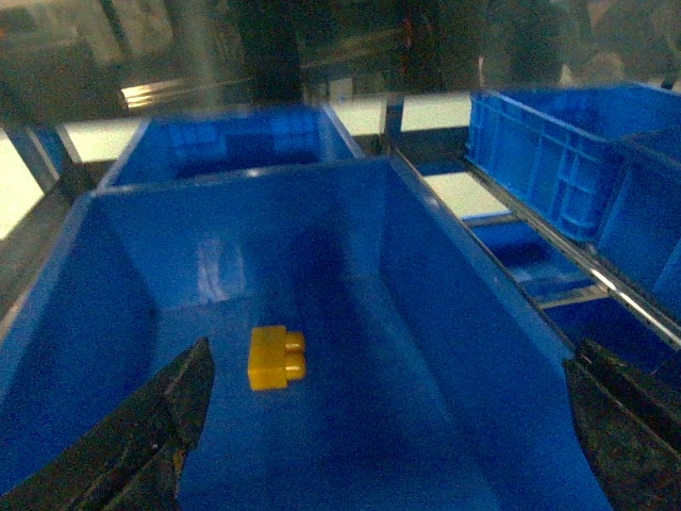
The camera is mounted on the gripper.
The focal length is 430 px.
Is the gripper going to be short of the chunky yellow block even after moving 0.1 m in the direction it points? yes
Tell me which way, left or right, the TCP should go for the chunky yellow block. left
